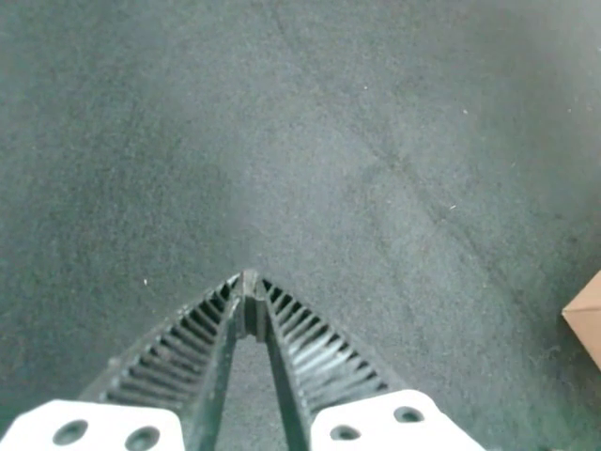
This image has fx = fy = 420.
Input: What distance is the spot at pixel (495,49) from the camera at? (in centimetres)
Output: 24.1 cm
Input: What distance is the spot at pixel (259,46) from the camera at? (in centimetres)
Output: 19.4 cm
Input: What distance is the spot at pixel (313,53) from the camera at? (in centimetres)
Output: 20.2 cm
Input: What distance is the spot at pixel (140,130) from the camera at? (in centimetres)
Output: 16.5 cm
Input: What distance is the spot at pixel (42,122) from the camera at? (in centimetres)
Output: 15.5 cm
Input: What distance is the spot at pixel (577,362) from the camera at? (in centimetres)
Output: 19.3 cm
Input: What depth does the camera see the spot at pixel (459,170) at? (in centimetres)
Output: 20.7 cm
Input: distance from the spot at pixel (259,46) to the spot at pixel (577,362)? (in centimetres)
Output: 20.4 cm
